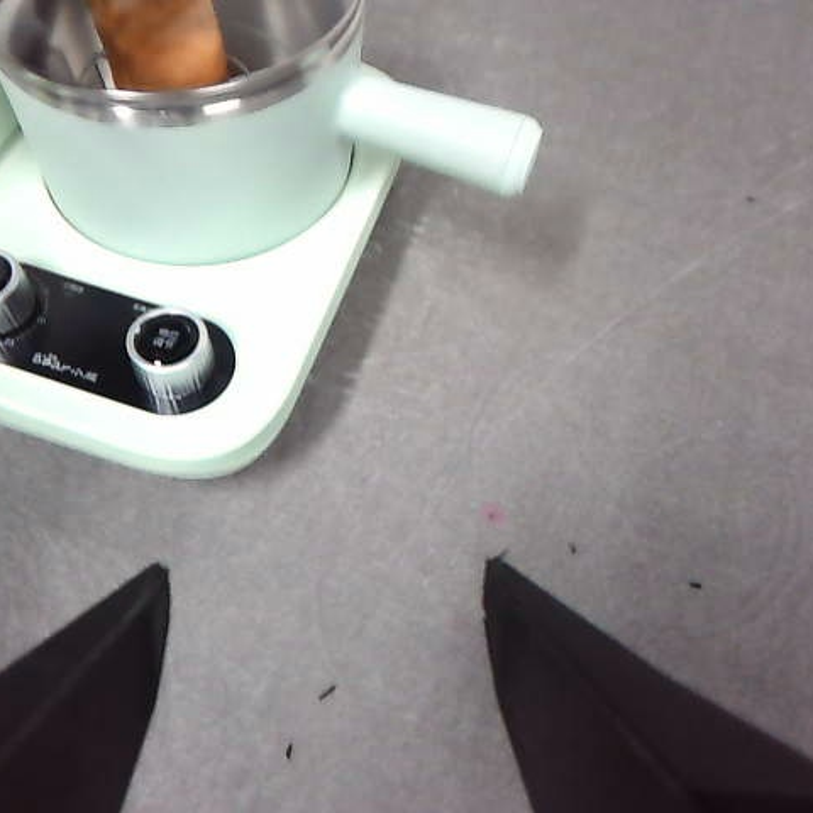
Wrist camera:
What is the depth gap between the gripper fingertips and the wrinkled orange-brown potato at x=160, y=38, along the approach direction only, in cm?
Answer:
23.7 cm.
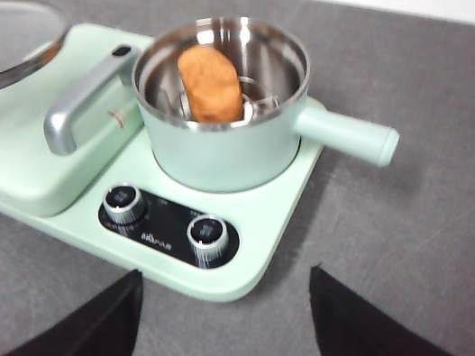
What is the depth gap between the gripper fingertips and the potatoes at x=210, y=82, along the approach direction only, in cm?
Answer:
25.7 cm.
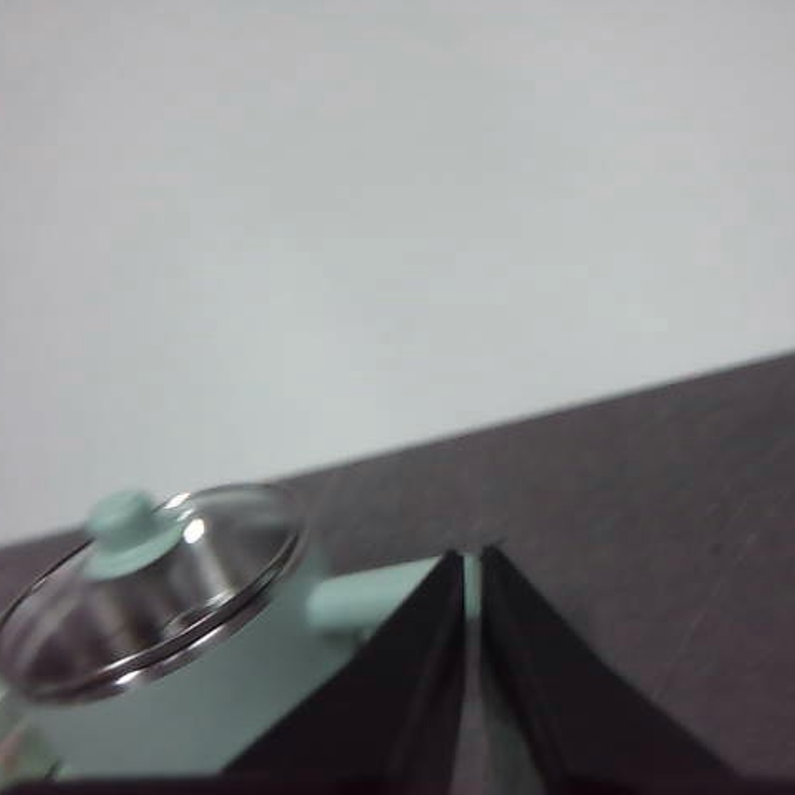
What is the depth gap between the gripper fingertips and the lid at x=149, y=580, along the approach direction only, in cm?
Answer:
18.5 cm.
